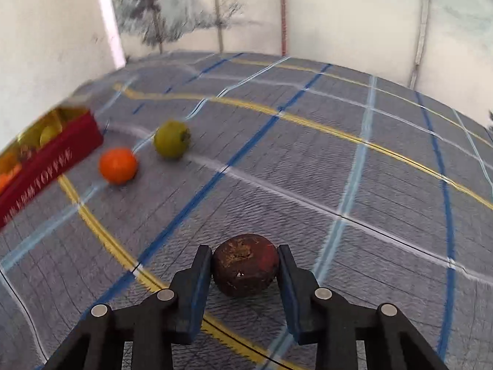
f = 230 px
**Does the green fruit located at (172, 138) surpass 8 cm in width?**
No.

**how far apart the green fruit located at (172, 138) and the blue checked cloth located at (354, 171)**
16.7 cm.

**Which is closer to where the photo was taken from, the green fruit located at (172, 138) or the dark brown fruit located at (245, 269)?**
The dark brown fruit.

